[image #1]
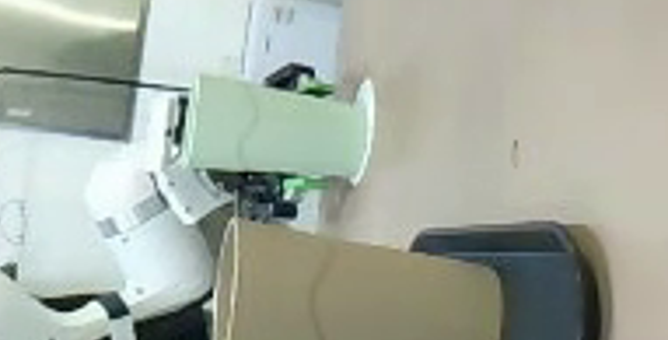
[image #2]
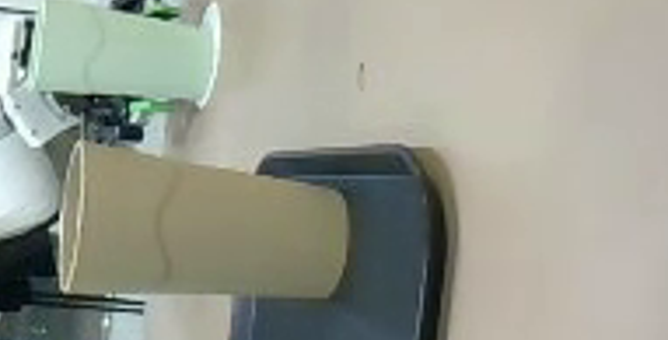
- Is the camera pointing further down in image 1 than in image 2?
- No
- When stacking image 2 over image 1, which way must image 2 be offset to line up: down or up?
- Down
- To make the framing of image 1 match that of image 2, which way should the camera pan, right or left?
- Right
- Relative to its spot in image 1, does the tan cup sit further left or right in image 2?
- Left
